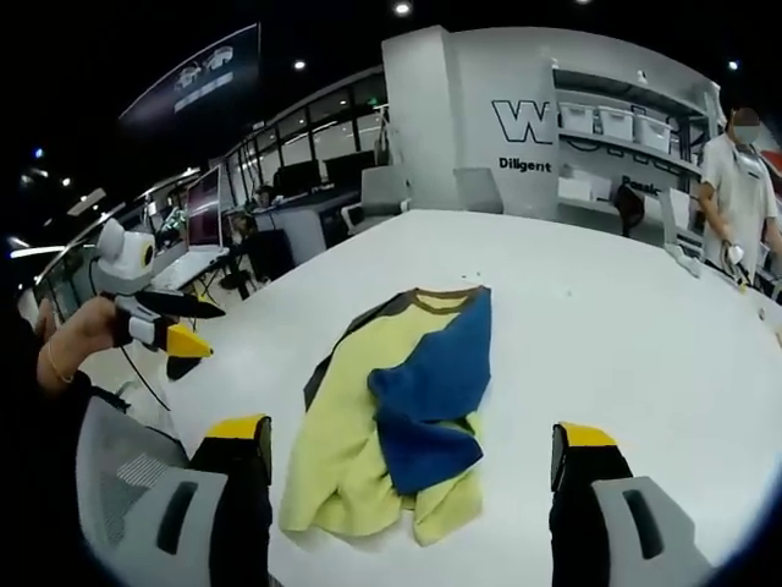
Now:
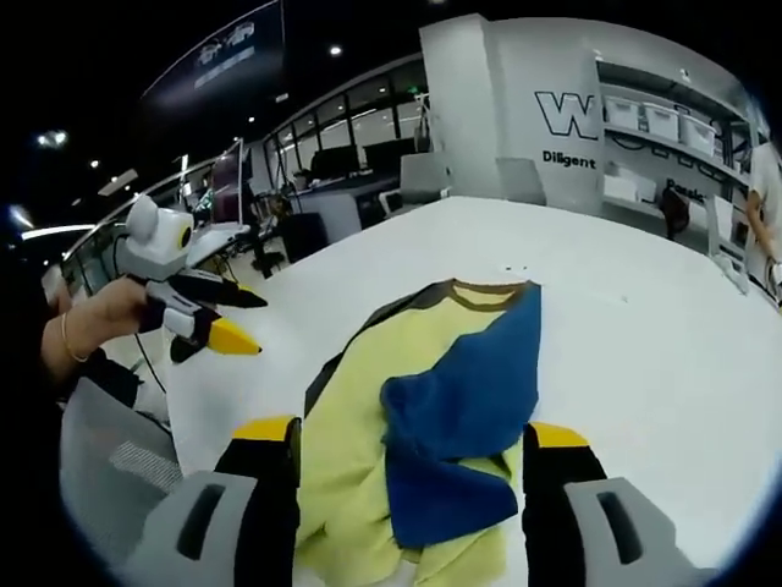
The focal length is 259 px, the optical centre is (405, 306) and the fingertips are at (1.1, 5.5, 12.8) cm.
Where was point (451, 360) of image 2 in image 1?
[419, 353]
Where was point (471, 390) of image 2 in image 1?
[437, 373]
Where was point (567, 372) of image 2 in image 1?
[516, 357]
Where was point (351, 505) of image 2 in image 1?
[356, 469]
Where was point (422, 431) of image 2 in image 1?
[402, 403]
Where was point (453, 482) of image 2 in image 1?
[433, 439]
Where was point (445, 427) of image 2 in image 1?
[420, 400]
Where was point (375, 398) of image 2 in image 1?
[363, 387]
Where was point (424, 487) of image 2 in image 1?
[412, 446]
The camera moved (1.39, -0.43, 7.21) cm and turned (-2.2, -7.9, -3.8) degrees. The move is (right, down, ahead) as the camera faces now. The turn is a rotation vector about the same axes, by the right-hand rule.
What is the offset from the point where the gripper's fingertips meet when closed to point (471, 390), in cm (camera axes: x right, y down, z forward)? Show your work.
Same point in image 1: (437, 373)
Lens distortion: too large to triangulate
Depth by eye ≈ 22.2 cm
Right of the camera ≈ 6.0 cm
Down from the camera ≈ 7.7 cm
Offset = (right, down, depth) - fingertips = (6.0, 7.7, 22.2) - (1.1, 5.5, 12.8) = (4.9, 2.2, 9.4) cm
Between the fingers? no
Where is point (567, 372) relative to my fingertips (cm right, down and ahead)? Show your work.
Same point in image 1: (516, 357)
Lens distortion: too large to triangulate
Depth by eye ≈ 24.1 cm
Right of the camera ≈ 18.0 cm
Down from the camera ≈ 7.3 cm
Offset = (right, down, depth) - fingertips = (18.0, 7.3, 24.1) - (1.1, 5.5, 12.8) = (16.9, 1.8, 11.3) cm
Between the fingers? no
